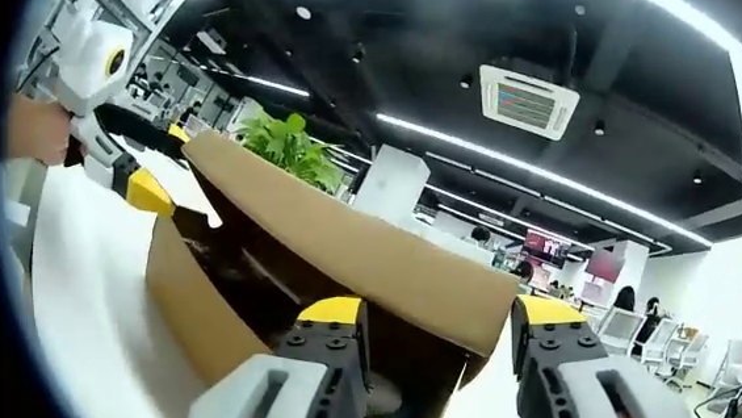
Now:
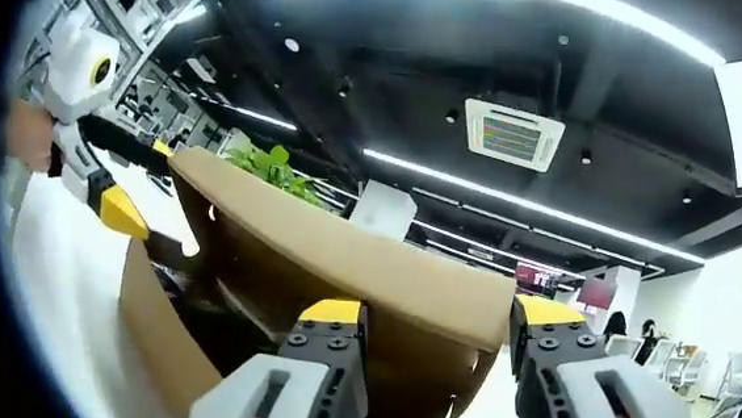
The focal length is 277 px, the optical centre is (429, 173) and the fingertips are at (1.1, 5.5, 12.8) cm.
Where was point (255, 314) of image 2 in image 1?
[281, 281]
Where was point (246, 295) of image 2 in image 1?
[270, 267]
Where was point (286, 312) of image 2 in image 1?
[308, 282]
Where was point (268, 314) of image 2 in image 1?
[291, 284]
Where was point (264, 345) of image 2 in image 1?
[291, 308]
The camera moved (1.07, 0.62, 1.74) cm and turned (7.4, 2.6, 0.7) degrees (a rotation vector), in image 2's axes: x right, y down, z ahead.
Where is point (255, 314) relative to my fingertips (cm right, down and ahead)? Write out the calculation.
Same point in image 1: (281, 281)
Lens distortion: too large to triangulate
Depth by eye ≈ 21.3 cm
Right of the camera ≈ -17.7 cm
Down from the camera ≈ 14.4 cm
Offset = (right, down, depth) - fingertips = (-17.7, 14.4, 21.3) - (1.1, 5.5, 12.8) = (-18.8, 8.9, 8.5) cm
Between the fingers? no
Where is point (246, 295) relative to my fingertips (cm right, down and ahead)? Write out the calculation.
Same point in image 1: (270, 267)
Lens distortion: too large to triangulate
Depth by eye ≈ 22.6 cm
Right of the camera ≈ -19.6 cm
Down from the camera ≈ 13.0 cm
Offset = (right, down, depth) - fingertips = (-19.6, 13.0, 22.6) - (1.1, 5.5, 12.8) = (-20.7, 7.5, 9.8) cm
Between the fingers? no
